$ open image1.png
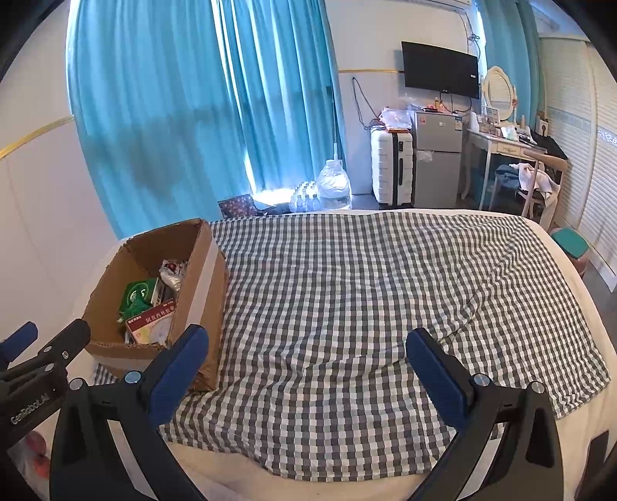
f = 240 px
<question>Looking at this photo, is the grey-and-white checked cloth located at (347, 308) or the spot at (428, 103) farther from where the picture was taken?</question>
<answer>spot at (428, 103)</answer>
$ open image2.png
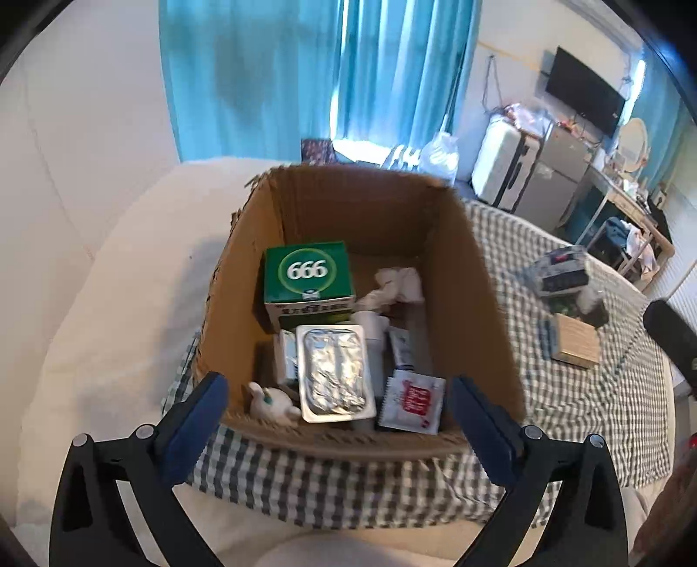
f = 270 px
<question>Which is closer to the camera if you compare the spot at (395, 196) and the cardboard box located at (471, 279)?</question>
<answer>cardboard box located at (471, 279)</answer>
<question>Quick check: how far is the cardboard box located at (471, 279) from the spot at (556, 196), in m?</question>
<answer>1.78</answer>
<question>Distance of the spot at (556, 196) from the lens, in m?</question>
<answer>1.23</answer>
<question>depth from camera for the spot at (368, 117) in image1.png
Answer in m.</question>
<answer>1.65</answer>
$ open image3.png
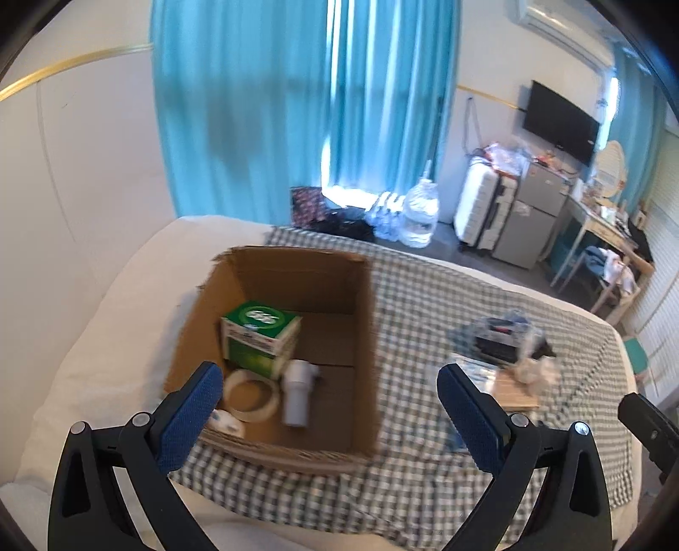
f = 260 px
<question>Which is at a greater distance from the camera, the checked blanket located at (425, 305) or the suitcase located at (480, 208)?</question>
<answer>suitcase</answer>
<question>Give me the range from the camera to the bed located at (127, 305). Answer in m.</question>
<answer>0.45</answer>
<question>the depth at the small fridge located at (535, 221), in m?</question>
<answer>1.30</answer>
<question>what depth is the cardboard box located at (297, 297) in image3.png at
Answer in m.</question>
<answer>0.43</answer>
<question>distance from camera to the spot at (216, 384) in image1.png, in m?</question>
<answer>0.30</answer>
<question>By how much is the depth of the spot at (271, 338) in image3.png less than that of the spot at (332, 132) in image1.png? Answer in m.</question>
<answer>1.49</answer>
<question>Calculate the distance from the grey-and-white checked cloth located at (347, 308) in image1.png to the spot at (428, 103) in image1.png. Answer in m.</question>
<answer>1.94</answer>
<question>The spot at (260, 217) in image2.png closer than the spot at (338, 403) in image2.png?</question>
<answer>No.</answer>
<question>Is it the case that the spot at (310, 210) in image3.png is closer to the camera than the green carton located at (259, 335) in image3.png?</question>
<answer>No.</answer>
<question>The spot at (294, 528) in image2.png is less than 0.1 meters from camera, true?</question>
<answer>No.</answer>
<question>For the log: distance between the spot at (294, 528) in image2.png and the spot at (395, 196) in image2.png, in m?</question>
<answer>0.37</answer>
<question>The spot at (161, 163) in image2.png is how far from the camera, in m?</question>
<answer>0.46</answer>
